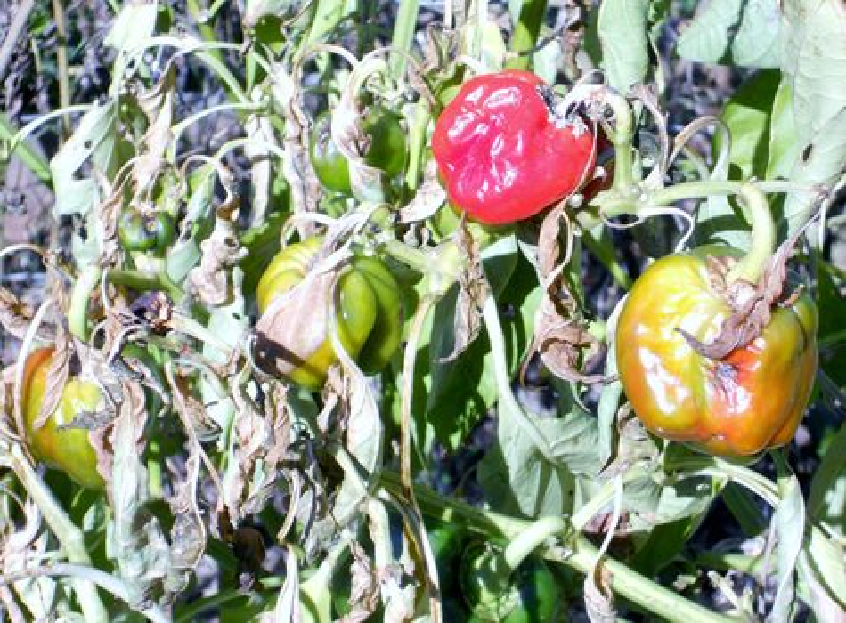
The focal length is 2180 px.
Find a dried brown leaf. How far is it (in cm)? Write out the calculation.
Position in the image: (561, 310)
Endpoints: (549, 214), (570, 380)
Apparent size = √((570 - 549)² + (380 - 214)²) = 167 px
True size ≈ 6.8 cm
Depth = focal length × true size / apparent size = 2180 × 6.8 / 167 = 88.8 cm
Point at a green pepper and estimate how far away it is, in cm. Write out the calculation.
Position in the image: (351, 317)
Endpoints: (259, 321), (399, 314)
Apparent size = √((399 - 259)² + (321 - 314)²) = 140 px
True size ≈ 5.7 cm
Depth = focal length × true size / apparent size = 2180 × 5.7 / 140 = 88.8 cm
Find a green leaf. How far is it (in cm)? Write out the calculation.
Position in the image: (474, 365)
Endpoints: (424, 444), (513, 239)
Apparent size = √((513 - 424)² + (444 - 239)²) = 223 px
True size ≈ 10.5 cm
Depth = focal length × true size / apparent size = 2180 × 10.5 / 223 = 102.6 cm
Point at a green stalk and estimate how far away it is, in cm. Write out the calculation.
Position in the image: (720, 189)
Endpoints: (650, 194), (813, 186)
Apparent size = √((813 - 650)² + (194 - 186)²) = 163 px
True size ≈ 6.3 cm
Depth = focal length × true size / apparent size = 2180 × 6.3 / 163 = 84.3 cm
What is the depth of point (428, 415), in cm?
101.5
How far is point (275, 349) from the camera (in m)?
0.871
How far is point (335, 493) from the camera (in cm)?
90.2
